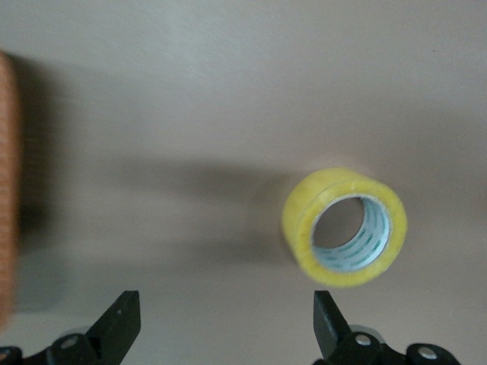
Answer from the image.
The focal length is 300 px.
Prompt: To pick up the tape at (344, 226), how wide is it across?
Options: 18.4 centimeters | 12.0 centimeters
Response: 12.0 centimeters

